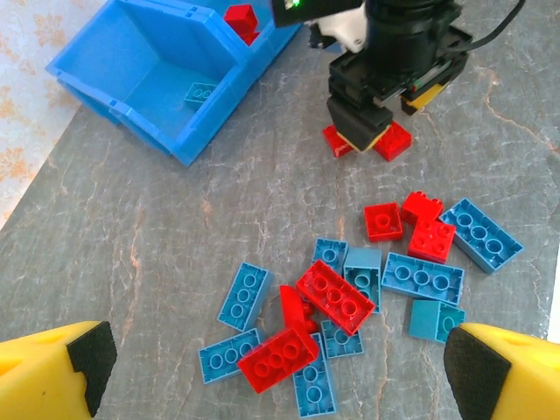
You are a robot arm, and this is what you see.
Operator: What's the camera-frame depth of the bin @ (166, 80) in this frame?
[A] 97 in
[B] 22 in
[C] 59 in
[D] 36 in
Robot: [B] 22 in
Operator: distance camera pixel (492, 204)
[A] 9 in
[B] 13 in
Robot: [B] 13 in
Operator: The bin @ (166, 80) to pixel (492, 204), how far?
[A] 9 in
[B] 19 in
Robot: [B] 19 in
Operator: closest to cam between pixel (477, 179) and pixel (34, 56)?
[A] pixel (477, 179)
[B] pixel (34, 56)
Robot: [A] pixel (477, 179)
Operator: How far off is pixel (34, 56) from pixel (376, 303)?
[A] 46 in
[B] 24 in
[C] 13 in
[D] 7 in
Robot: [B] 24 in
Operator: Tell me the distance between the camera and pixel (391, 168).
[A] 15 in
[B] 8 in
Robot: [A] 15 in
